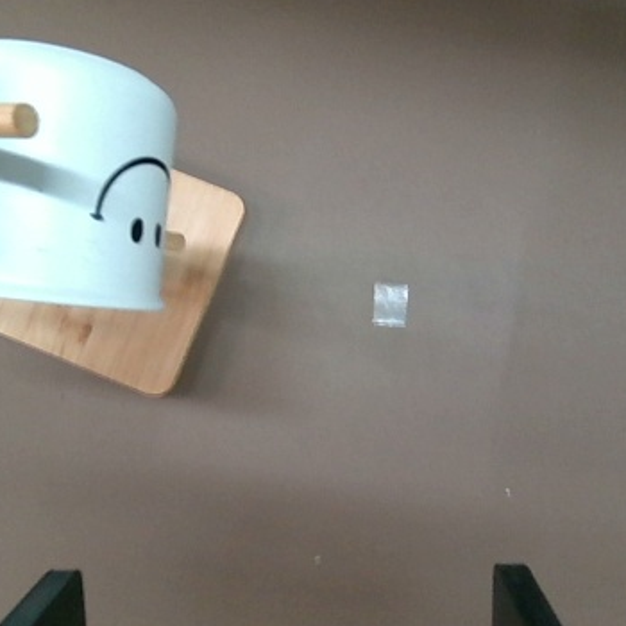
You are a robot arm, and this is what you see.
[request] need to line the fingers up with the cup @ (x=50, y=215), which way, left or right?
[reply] left
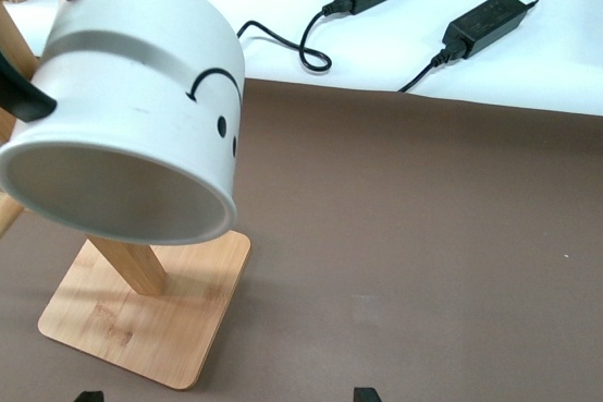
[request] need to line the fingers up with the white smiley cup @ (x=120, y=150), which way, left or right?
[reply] left
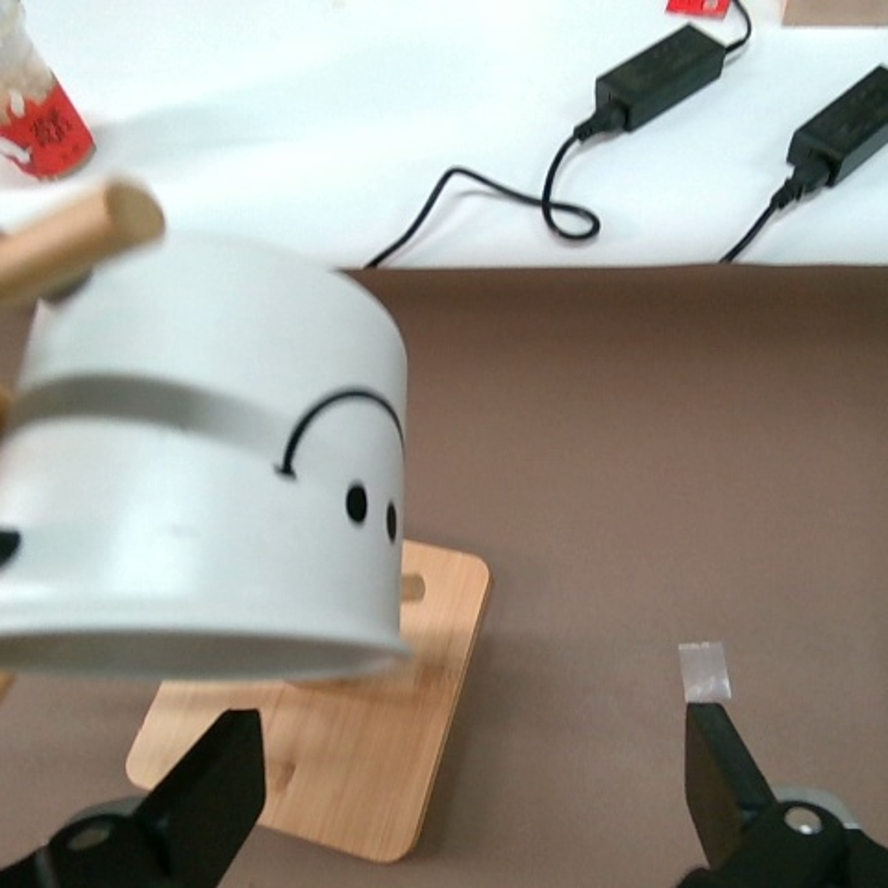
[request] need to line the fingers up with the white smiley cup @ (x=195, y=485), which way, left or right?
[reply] left
